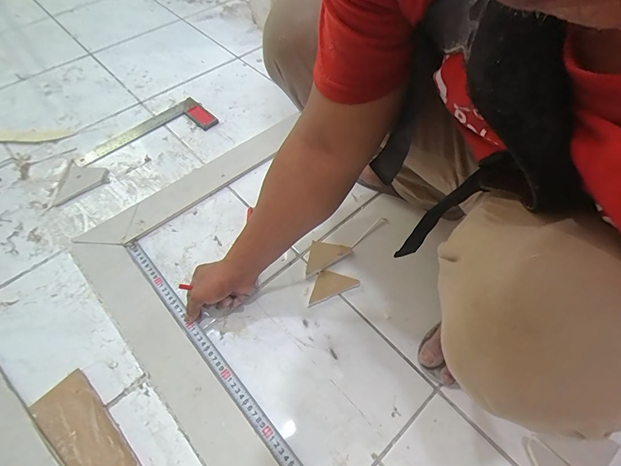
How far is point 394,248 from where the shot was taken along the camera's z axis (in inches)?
24.79

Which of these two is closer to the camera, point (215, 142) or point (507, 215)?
point (507, 215)

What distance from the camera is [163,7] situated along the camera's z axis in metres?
1.142

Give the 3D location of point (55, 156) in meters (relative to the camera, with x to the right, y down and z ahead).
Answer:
(-0.547, -0.165, 0.750)

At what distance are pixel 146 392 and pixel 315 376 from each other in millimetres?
241

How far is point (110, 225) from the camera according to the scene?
632 mm

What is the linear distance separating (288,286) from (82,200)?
44.5cm

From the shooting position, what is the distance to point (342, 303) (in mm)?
572

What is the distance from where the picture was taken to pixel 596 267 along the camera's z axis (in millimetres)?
184

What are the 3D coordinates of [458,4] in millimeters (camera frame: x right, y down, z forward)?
(95, -146, 224)

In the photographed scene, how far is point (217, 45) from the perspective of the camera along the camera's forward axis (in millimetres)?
1006

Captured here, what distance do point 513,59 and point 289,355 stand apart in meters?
0.463

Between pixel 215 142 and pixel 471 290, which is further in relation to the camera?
pixel 215 142

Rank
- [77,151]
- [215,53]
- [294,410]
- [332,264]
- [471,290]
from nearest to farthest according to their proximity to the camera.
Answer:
[471,290]
[294,410]
[332,264]
[77,151]
[215,53]

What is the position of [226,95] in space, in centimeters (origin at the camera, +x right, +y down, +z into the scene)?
(-20.8, -34.3, 87.0)

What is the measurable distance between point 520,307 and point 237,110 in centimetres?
78.7

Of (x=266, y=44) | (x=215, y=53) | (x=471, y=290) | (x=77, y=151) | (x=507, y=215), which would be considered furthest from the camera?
(x=215, y=53)

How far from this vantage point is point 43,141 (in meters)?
0.766

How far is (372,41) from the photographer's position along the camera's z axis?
0.283 m

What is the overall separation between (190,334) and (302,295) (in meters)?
0.184

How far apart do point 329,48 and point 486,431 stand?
52.4 centimetres

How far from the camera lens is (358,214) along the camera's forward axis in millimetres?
671

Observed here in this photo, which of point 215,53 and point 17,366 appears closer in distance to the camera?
point 17,366
